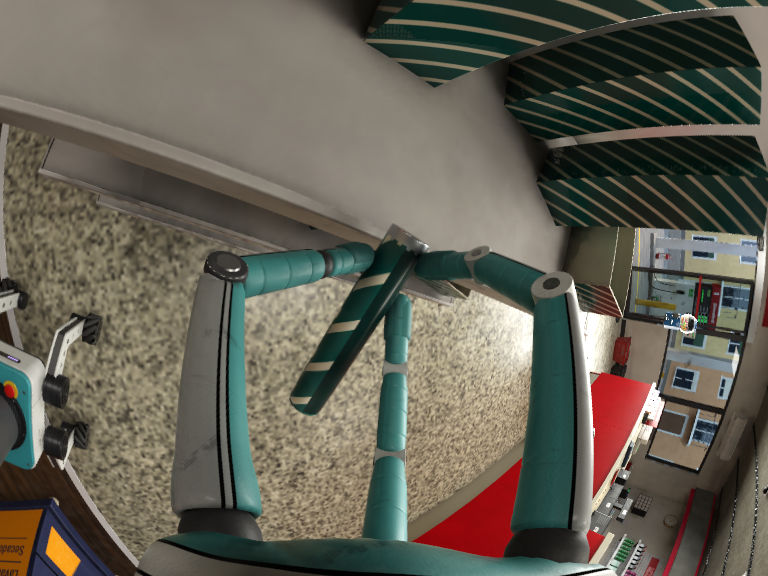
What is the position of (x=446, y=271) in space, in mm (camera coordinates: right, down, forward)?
(30, -8, 150)

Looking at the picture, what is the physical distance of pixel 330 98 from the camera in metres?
0.184

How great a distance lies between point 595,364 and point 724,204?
431.7cm

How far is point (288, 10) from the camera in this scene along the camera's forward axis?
0.503 ft

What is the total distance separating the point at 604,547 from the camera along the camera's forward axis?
1114mm

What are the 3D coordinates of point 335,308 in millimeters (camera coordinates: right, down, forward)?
(-196, 83, 1272)

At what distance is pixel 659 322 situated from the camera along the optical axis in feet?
12.161

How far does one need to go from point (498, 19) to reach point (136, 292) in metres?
1.139

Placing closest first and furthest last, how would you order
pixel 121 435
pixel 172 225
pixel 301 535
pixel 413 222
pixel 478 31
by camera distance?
pixel 478 31 < pixel 413 222 < pixel 172 225 < pixel 121 435 < pixel 301 535

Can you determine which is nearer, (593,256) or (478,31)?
(478,31)

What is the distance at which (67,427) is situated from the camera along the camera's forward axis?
62.3 centimetres

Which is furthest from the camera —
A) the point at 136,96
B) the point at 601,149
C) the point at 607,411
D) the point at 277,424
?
the point at 607,411

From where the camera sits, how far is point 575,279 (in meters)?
0.375

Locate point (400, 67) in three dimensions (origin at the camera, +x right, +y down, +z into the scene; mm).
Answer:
(13, -175, 211)

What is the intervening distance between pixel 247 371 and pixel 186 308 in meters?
0.326

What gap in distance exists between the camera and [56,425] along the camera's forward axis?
24.85 inches

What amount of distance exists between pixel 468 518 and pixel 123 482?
197.1 centimetres

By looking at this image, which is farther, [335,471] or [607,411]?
[607,411]

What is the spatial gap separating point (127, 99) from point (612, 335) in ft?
17.401

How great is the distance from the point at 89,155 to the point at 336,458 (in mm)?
1471

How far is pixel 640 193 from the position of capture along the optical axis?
0.802ft

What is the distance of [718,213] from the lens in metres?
0.183

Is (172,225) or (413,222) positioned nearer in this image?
(413,222)
